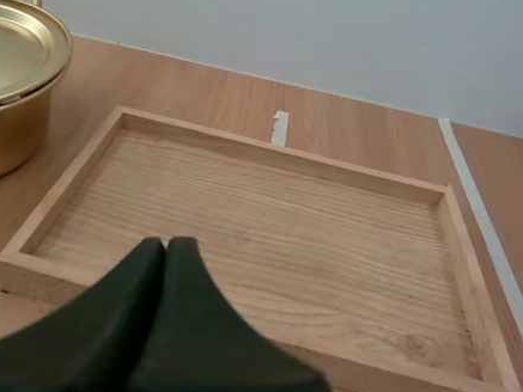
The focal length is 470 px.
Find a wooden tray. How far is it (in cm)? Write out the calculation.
Position in the image: (346, 259)
Opposite edges: (46, 195), (493, 314)
Size in the image = √((493 - 46)² + (314 - 195)²) = 463 px
Physical size ≈ 26.0 cm
Distance = focal length · physical size / size in the image = 470 · 26.0 / 463 = 26.4 cm
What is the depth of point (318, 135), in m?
0.41
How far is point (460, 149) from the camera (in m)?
0.43
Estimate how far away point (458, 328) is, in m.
0.26
